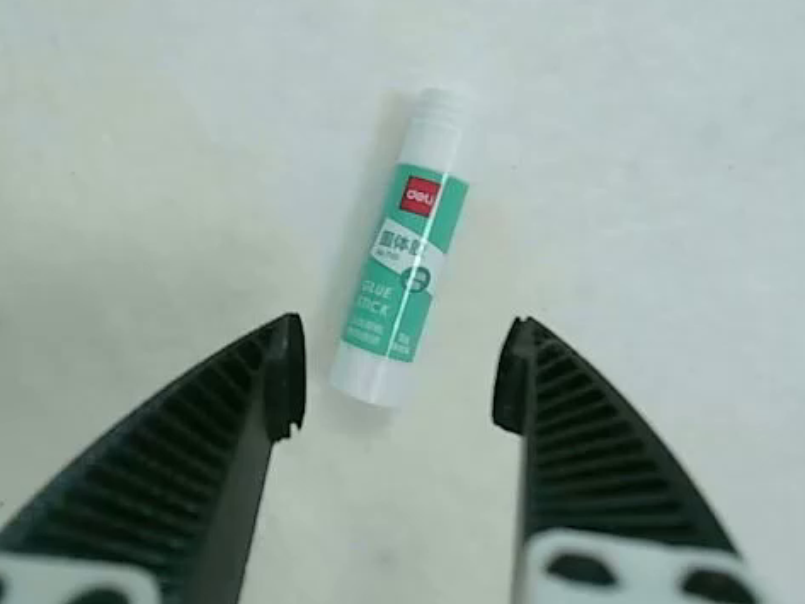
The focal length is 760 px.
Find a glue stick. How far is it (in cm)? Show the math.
Location: (424, 199)
Endpoints: (363, 401), (454, 94)
Span in the image = sqrt((454 - 363)^2 + (401 - 94)^2) = 320 px
Actual span: about 8.7 cm
Depth = focal length * actual span / span in the image = 760 * 8.7 / 320 = 20.7 cm
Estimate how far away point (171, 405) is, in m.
0.108
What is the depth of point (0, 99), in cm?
21.9
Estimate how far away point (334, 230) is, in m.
0.217
